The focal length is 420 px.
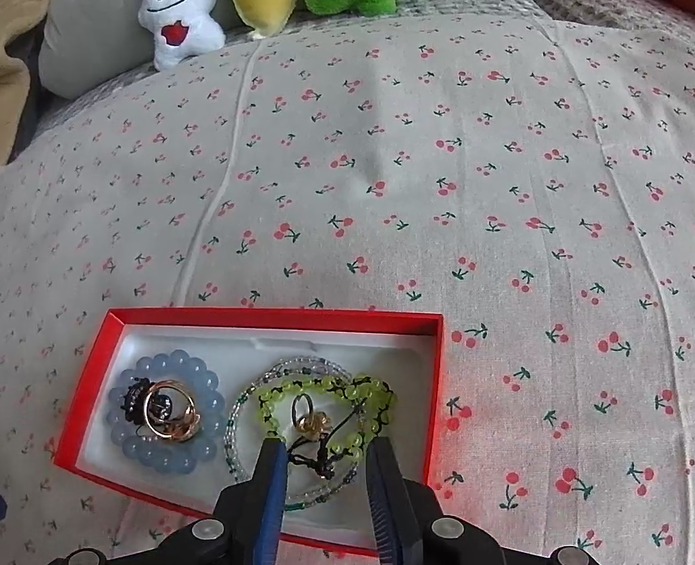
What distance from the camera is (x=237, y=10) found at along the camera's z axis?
46.6cm

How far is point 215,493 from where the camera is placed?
0.153 m

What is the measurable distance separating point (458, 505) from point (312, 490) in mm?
67

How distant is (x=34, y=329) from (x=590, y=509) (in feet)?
1.378

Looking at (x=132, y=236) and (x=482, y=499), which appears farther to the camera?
(x=132, y=236)

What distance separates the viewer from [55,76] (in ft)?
1.910

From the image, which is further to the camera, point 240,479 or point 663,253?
point 663,253

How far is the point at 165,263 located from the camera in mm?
284

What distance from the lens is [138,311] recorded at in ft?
0.659

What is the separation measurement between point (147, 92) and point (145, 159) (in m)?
0.103

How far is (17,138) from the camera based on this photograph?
1.911 feet

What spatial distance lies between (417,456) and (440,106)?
26.2 centimetres

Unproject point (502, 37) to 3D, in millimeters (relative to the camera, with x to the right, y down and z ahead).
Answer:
(143, -232, 320)

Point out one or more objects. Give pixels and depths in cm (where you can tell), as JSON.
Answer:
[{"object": "blue bead bracelet", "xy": [137, 449]}, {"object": "red jewelry box", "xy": [93, 397], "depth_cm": 18.6}, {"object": "gold ring", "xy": [169, 413]}, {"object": "green bead bracelet", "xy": [373, 402]}]

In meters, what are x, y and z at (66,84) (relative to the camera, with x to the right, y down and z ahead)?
(-0.525, -0.409, 0.603)

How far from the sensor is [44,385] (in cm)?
24.9

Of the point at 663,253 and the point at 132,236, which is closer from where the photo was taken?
the point at 663,253

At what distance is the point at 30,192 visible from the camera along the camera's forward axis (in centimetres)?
41.9
